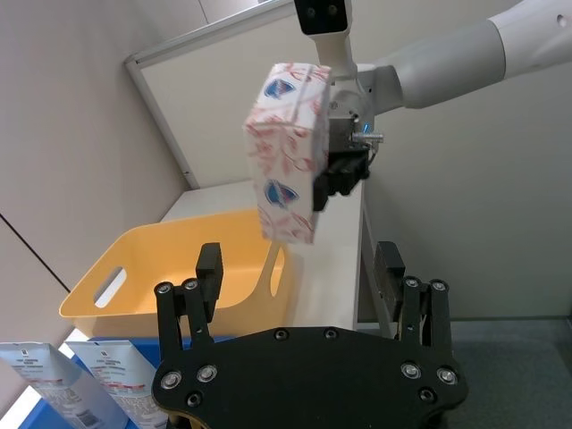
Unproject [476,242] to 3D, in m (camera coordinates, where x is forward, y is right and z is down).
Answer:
(1.011, 0.553, 0.081)

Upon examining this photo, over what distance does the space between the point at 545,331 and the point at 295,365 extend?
56.71 inches

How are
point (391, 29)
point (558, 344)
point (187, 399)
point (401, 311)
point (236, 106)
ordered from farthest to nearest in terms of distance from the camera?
point (558, 344)
point (236, 106)
point (391, 29)
point (401, 311)
point (187, 399)

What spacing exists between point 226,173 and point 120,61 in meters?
0.381

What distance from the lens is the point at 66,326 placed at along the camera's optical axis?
0.644m

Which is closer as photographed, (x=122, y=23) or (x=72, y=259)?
(x=72, y=259)

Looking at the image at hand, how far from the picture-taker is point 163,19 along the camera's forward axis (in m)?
0.980

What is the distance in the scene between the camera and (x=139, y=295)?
598mm

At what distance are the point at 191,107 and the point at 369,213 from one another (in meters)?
0.560

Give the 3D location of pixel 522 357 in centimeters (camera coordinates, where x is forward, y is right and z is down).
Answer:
(114.0, 77.6, 47.0)

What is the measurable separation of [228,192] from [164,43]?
40.5cm

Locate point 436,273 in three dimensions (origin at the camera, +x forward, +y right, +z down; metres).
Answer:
(1.108, 0.478, 0.188)

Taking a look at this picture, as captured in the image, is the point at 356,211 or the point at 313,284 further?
the point at 356,211

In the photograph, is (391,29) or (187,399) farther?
(391,29)

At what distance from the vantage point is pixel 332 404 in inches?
4.11

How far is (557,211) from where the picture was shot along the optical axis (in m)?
0.911

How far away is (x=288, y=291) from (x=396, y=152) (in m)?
0.502

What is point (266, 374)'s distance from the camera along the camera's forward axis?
0.114 metres

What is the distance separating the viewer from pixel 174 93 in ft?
2.882

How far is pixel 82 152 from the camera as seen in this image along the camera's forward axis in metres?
0.722

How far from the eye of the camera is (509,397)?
3.444ft

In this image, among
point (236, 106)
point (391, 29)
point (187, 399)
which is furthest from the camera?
point (236, 106)

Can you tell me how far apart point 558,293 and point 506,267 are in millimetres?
206
